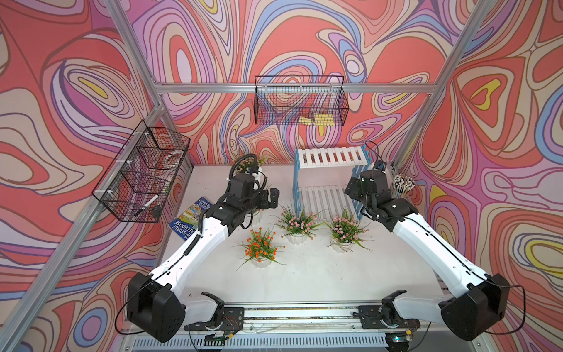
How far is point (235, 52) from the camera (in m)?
0.838
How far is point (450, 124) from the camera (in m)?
0.863
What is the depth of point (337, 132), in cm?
112.4
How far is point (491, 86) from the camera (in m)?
0.697
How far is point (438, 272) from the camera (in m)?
0.462
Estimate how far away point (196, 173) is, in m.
1.239
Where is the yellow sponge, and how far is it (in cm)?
(319, 120), 85.0 cm
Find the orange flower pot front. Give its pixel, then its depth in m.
(258, 250), 0.749 m
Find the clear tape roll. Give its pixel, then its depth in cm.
(172, 157), 89.1 cm
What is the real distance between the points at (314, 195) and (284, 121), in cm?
39.8
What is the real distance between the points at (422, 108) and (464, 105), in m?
0.215
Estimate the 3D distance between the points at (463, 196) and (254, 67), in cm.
94.6
